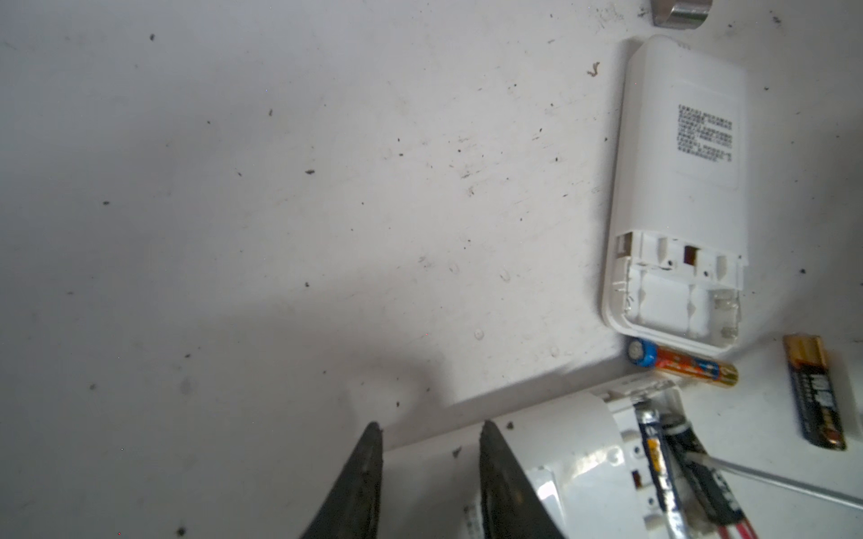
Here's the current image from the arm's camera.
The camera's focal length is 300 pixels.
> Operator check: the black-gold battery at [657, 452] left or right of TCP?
right
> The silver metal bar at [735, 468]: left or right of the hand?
right
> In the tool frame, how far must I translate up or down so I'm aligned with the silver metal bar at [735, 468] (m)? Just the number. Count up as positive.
-0.035
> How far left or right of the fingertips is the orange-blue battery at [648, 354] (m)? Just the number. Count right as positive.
+0.086
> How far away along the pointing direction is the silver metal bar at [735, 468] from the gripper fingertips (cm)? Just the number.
1.1
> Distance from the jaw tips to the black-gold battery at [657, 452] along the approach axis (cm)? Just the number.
0.5
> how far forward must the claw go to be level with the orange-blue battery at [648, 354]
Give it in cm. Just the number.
2.8
